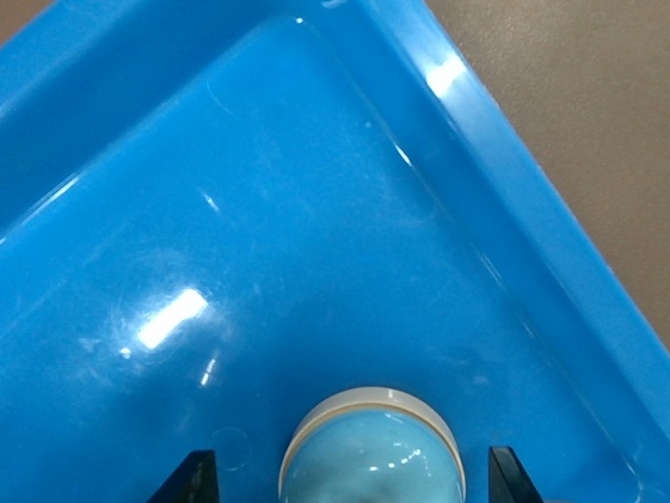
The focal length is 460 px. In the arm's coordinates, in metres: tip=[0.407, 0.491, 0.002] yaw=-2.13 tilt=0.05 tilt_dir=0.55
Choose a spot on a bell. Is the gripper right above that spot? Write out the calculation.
Bell: pixel (370, 477)
Going straight down, the gripper lands at: (352, 456)
Gap right in the picture ≈ 0.009 m
Gap up in the picture ≈ 0.009 m (as if seen from straight overhead; perspective puts the point's pixel below the landing spot)
Picture right, in the arm's axes = (cos(yaw), sin(yaw)) = (cos(-2.13), sin(-2.13)) = (-0.531, -0.848)
Picture up, in the arm's axes = (-sin(yaw), cos(yaw)) = (0.848, -0.531)
Move = gap right · picture right + gap up · picture up = 0.009 · (-0.531, -0.848) + 0.009 · (0.848, -0.531) = (0.003, -0.012) m
Target = tip + move = (0.407, 0.491) + (0.003, -0.012) = (0.410, 0.479) m
Distance to move = √(0.003² + (-0.012)²) = 0.012 m
Lined up (within 0.02 m)? 0.012 < 0.02, so yes
